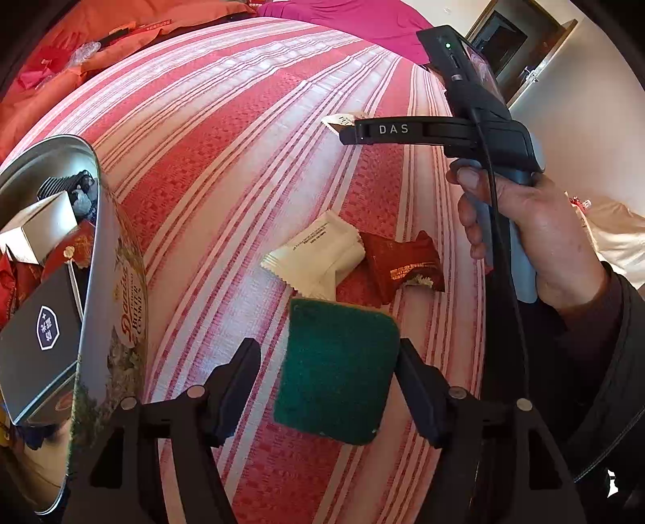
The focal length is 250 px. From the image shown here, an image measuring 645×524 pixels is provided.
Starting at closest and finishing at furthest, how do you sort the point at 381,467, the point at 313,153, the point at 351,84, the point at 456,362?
the point at 381,467, the point at 456,362, the point at 313,153, the point at 351,84

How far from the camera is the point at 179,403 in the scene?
0.220 feet

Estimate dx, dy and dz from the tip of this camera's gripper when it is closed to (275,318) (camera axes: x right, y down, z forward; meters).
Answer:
(-0.029, -0.011, 0.018)

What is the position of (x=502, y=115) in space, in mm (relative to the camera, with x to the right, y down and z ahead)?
(106, -98, 94)

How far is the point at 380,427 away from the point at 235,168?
0.224 meters

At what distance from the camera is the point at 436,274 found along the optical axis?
16.6cm

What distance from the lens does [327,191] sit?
19.4 centimetres

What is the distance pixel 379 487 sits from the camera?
0.117 meters

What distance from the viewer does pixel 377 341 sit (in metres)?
0.102

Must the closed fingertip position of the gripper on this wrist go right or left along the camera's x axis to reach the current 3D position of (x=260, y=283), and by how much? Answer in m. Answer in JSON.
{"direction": "left", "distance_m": 0.040}

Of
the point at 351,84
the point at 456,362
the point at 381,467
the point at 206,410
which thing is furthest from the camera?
the point at 351,84

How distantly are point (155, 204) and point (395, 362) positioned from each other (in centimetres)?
20.4

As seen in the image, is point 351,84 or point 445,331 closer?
point 445,331

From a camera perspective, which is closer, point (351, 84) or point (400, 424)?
point (400, 424)

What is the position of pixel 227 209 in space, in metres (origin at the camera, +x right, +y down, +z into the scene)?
(-0.072, -0.052, 0.172)

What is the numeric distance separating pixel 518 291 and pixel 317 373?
0.163 m

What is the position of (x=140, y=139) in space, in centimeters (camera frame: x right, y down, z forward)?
(-20.6, -15.7, 18.8)

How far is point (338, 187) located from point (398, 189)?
0.058 meters

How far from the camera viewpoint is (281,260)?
15.6 centimetres

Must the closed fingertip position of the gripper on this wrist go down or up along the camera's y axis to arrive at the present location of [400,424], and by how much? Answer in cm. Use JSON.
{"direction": "down", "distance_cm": 5.9}

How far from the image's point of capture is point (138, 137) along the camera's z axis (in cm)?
18.9

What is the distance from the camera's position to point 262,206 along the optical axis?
0.177 metres

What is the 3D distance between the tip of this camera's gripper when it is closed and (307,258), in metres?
0.056

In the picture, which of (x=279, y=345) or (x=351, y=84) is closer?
(x=279, y=345)

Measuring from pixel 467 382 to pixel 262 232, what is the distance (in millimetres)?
188

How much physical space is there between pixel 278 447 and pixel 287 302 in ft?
0.297

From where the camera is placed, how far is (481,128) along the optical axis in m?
0.106
